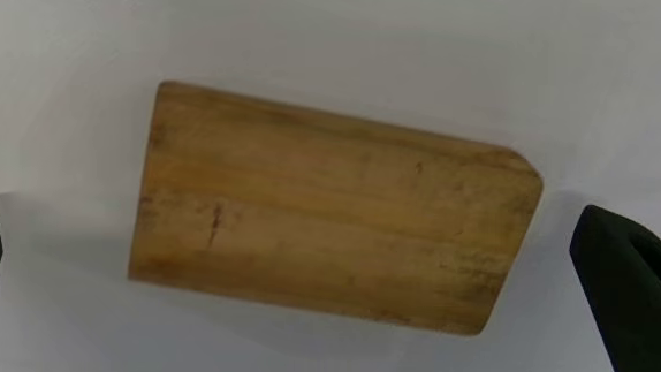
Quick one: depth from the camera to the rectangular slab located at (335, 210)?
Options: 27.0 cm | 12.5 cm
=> 12.5 cm
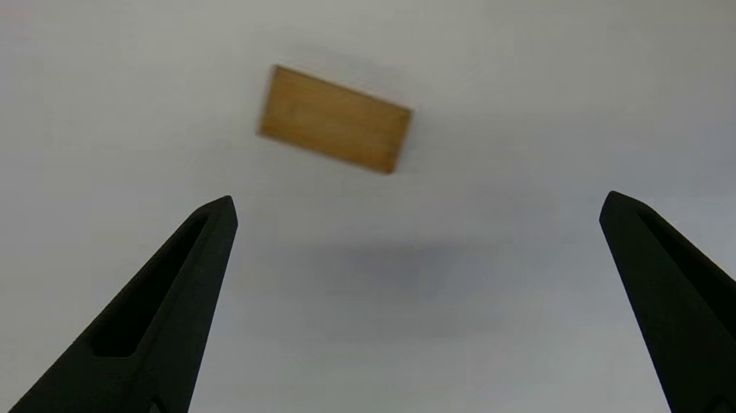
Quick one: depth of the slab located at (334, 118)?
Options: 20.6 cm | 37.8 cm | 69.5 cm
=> 20.6 cm
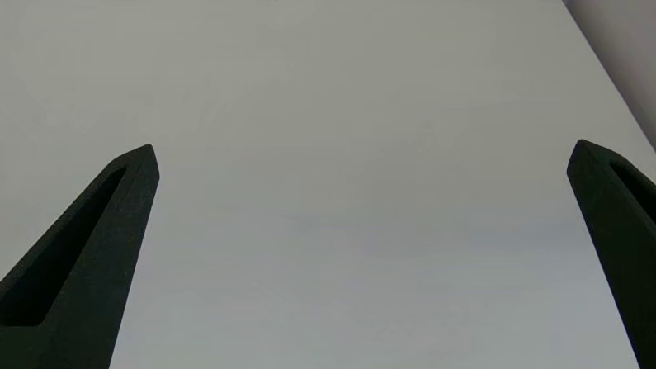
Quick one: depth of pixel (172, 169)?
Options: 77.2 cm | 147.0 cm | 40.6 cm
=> 40.6 cm
